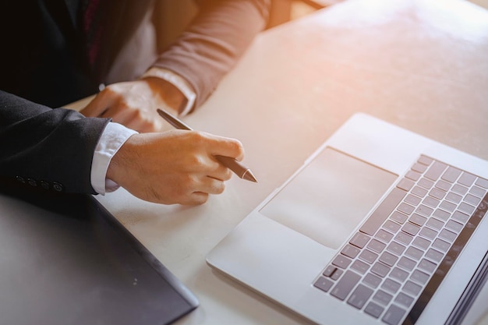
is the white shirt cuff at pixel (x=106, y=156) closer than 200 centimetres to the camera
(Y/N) Y
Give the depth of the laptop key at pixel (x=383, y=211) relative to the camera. It's roughly 96.8 centimetres from the lens.
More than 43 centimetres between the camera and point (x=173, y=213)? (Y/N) Y
